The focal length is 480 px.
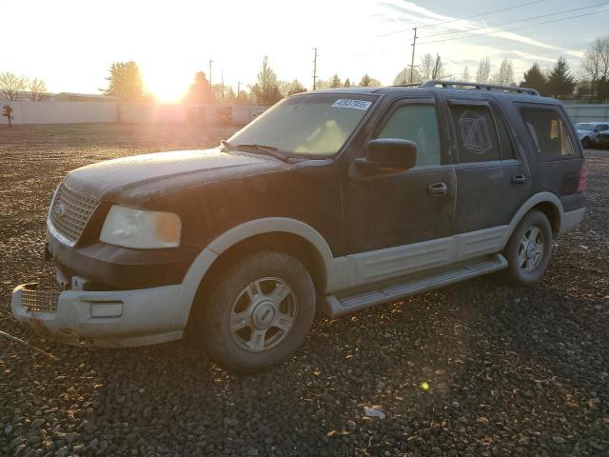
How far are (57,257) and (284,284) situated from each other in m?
1.41

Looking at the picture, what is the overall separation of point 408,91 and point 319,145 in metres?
0.91

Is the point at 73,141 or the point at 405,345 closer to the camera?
the point at 405,345

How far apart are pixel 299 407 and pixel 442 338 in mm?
1443

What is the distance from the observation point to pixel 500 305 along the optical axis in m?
4.44

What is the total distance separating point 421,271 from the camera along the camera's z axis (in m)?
3.87

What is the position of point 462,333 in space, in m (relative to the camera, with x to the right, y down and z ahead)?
(1.27, 0.84, 3.83)

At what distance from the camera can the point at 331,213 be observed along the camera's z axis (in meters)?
3.24

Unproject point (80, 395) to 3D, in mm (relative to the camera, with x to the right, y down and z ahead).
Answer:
(-1318, 982, 2816)

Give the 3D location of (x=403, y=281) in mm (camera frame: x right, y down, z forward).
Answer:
(793, 421, 3820)

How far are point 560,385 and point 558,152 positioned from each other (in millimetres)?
2778

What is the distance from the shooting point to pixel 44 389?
284cm

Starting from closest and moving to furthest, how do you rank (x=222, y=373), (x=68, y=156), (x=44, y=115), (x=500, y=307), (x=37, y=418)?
(x=37, y=418)
(x=222, y=373)
(x=500, y=307)
(x=68, y=156)
(x=44, y=115)

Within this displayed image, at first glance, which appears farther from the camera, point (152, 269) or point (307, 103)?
point (307, 103)

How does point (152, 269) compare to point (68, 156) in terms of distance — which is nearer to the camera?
point (152, 269)

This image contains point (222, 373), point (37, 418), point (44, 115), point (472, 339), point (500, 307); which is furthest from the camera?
point (44, 115)

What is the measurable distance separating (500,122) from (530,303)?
5.66 ft

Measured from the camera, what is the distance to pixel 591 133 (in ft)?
92.0

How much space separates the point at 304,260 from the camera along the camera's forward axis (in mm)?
3293

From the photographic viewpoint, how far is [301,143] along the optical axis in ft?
12.0

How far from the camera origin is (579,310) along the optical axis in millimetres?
4375

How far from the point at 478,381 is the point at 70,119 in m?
55.3

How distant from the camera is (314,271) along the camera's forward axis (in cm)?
334
